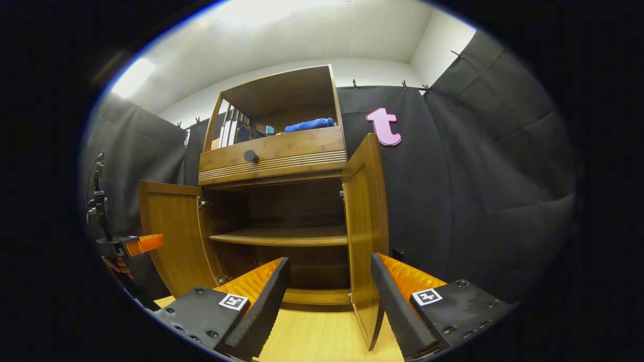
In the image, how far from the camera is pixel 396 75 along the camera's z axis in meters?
1.222

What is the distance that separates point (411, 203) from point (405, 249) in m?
0.308

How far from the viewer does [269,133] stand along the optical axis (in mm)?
810

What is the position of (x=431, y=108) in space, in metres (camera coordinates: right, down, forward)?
(0.779, -0.606, 0.894)

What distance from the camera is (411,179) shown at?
2.804 feet

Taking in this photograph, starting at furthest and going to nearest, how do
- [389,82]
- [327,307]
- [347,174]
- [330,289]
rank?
[389,82] → [330,289] → [327,307] → [347,174]

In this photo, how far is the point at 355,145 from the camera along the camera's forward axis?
0.935 meters

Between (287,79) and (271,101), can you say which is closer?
(287,79)

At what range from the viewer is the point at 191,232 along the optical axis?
1.409 ft

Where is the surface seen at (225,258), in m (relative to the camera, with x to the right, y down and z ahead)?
(-0.424, 0.378, 0.563)

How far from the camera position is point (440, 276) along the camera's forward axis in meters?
0.686

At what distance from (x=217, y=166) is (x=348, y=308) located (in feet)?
2.612

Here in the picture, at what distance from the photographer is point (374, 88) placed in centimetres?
100.4

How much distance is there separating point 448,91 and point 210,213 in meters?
1.600

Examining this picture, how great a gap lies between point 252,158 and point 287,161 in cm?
11.0

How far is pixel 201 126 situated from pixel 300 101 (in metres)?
0.975

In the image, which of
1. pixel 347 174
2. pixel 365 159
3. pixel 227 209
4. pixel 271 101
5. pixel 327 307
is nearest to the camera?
pixel 365 159

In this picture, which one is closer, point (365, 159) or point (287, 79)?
point (365, 159)

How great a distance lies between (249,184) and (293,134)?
0.786ft

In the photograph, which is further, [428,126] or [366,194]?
[428,126]

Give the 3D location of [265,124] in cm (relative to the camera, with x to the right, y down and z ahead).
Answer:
(-34.9, -40.3, 93.9)

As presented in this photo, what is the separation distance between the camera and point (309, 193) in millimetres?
818

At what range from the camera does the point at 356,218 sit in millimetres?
315
